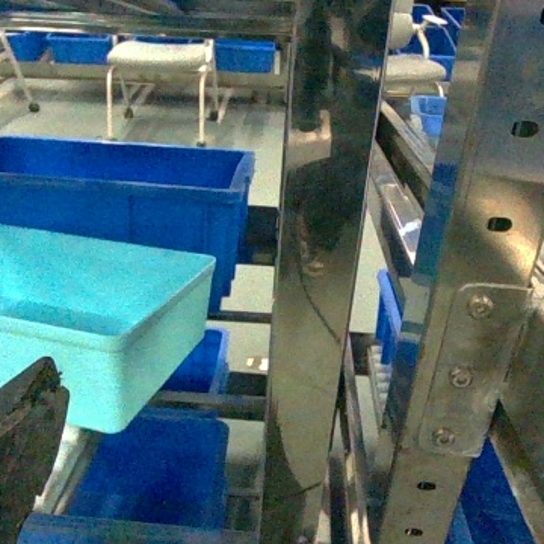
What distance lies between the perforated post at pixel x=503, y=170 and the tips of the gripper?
The gap is 22.2 cm.
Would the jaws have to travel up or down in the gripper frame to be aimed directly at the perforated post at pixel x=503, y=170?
Move the gripper down.
